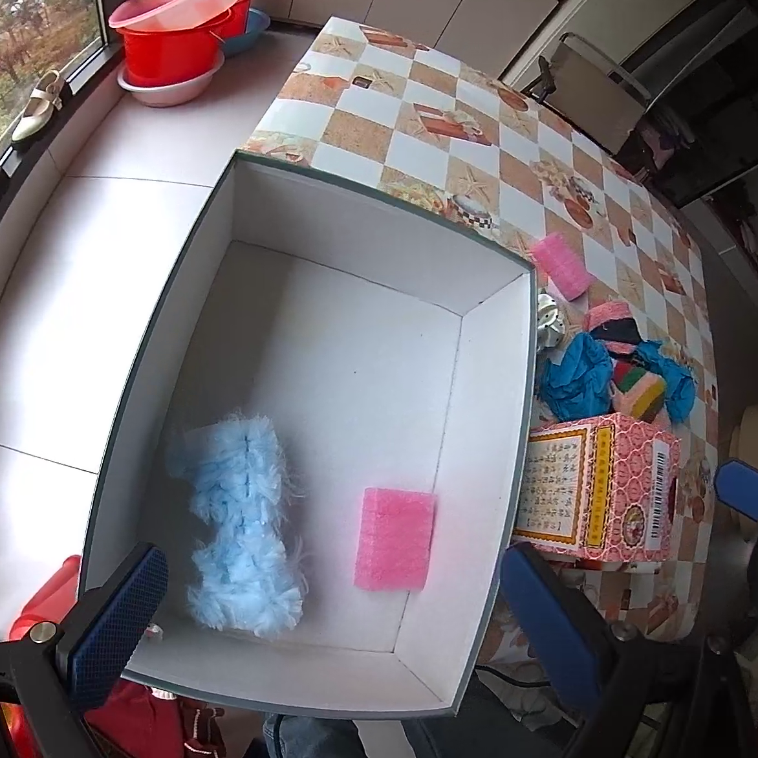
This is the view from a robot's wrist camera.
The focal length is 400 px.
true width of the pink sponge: 5.1 cm
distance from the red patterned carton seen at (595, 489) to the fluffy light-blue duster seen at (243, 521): 19.4 cm
